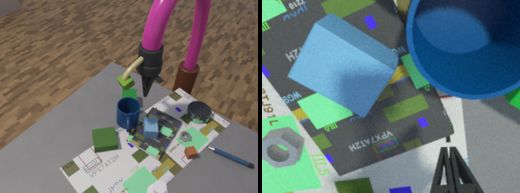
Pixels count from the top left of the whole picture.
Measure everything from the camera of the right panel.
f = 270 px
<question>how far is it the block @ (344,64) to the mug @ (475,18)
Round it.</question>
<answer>0.10 m.</answer>
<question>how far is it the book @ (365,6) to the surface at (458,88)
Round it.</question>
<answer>0.09 m.</answer>
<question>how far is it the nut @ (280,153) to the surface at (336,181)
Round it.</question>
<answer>0.06 m.</answer>
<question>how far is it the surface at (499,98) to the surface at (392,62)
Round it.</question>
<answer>0.11 m.</answer>
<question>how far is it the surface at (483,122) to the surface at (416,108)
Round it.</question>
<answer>0.07 m.</answer>
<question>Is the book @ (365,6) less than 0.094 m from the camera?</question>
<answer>No.</answer>
